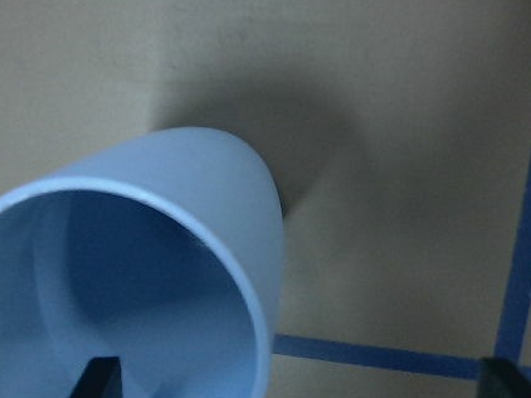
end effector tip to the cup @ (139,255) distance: 8.0 cm
